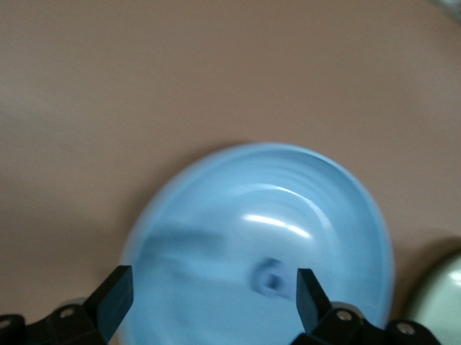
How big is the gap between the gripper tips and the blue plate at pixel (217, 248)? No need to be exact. That's about 4 cm.
